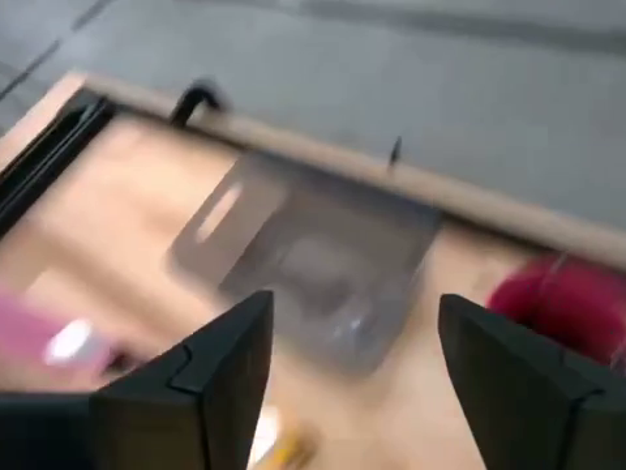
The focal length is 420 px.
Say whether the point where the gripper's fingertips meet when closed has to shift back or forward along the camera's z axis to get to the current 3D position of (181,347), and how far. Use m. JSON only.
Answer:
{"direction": "back", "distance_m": 0.034}

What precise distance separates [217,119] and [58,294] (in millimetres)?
277

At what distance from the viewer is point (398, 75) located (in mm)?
1743

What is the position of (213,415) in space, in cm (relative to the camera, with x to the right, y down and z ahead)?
(-1.5, 2.8, 6.5)

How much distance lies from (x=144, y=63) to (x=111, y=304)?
2.161 meters

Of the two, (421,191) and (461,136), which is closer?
(421,191)

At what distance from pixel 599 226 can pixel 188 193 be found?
3.980ft

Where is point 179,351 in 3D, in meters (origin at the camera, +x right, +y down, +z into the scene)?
(-0.023, 0.020, 0.073)

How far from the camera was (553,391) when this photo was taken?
6.2 centimetres

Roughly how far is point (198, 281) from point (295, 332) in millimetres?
109

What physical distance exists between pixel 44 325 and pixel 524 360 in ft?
1.391

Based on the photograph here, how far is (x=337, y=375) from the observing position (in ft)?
1.181

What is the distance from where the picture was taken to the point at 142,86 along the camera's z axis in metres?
2.147

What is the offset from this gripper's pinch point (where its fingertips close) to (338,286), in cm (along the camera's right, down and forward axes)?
(1.2, 2.9, 29.1)

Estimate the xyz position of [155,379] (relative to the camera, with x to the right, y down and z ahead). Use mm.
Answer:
(-23, 21, 64)

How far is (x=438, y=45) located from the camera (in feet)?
5.827

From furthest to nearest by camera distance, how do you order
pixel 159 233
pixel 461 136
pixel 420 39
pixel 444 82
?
pixel 420 39
pixel 444 82
pixel 461 136
pixel 159 233

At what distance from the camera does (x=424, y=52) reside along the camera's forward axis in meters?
1.773

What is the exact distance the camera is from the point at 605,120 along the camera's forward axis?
1394 millimetres

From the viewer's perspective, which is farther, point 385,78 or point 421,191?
point 385,78

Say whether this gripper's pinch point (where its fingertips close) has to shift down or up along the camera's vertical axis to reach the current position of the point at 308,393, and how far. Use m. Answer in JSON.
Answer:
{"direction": "down", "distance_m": 0.115}

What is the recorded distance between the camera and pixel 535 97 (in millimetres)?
1517

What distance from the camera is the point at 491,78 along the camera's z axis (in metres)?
1.613

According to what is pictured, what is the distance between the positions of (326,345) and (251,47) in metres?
2.015

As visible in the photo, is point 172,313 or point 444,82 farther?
point 444,82

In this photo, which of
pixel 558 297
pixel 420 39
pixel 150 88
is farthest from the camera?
pixel 150 88

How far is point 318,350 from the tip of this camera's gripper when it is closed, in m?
0.278
